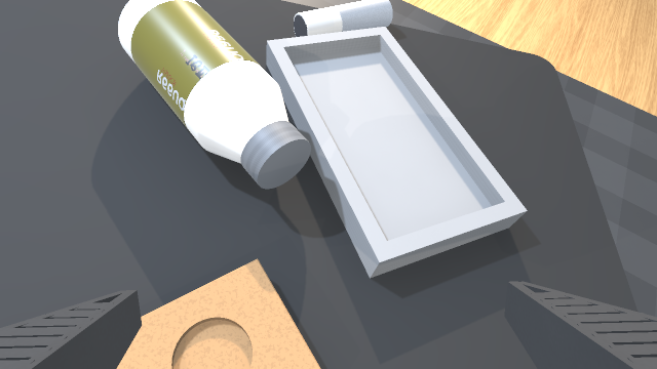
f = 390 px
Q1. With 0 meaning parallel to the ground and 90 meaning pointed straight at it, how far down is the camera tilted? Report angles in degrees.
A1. 54°

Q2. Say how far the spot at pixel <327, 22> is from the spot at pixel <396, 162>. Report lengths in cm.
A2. 11 cm

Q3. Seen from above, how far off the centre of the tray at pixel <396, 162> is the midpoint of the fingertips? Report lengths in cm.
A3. 13 cm

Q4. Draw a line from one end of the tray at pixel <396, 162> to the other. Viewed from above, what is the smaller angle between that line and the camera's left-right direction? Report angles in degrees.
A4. 67°

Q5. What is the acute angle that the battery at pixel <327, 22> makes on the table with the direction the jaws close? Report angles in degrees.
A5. 29°

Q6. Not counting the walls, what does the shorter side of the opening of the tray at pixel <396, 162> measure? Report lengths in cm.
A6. 7 cm

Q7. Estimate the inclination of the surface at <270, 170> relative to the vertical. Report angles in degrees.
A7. 0°

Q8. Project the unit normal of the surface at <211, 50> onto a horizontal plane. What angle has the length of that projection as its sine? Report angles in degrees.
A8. 2°

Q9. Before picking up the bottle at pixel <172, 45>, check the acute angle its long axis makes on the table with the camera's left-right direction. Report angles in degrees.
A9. 50°

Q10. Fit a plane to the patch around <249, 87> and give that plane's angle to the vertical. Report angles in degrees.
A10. 65°

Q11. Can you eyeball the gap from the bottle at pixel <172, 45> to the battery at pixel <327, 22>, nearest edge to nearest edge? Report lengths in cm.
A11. 6 cm

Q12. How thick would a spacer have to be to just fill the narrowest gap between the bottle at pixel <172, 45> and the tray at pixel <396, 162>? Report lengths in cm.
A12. 1 cm

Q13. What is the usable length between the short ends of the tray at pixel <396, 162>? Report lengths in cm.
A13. 14 cm

